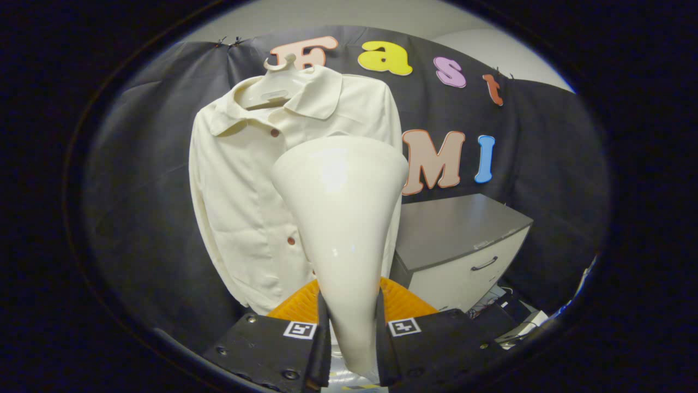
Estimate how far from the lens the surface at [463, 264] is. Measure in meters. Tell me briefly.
The surface at [463, 264] sits 0.341 meters from the camera.
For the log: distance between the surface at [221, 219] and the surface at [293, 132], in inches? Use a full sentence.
The direct distance between the surface at [221, 219] and the surface at [293, 132] works out to 8.5 inches.
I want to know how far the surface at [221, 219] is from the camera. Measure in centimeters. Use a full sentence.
The z-distance from the camera to the surface at [221, 219] is 25.9 centimeters.
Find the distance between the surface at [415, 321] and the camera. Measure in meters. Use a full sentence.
In camera coordinates, the surface at [415, 321] has a depth of 0.062 meters.
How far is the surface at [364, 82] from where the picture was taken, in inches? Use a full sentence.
In this image, the depth of the surface at [364, 82] is roughly 9.6 inches.
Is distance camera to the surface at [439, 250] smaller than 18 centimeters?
no
